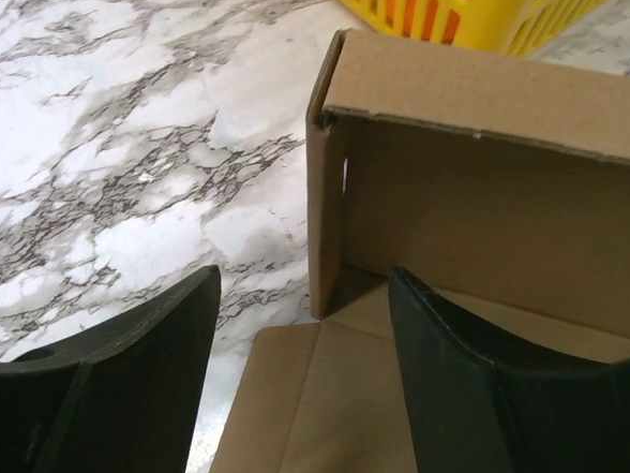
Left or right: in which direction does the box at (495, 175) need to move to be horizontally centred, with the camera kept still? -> left
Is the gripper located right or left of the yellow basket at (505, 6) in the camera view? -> left
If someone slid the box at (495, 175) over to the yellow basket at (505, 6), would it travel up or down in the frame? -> up
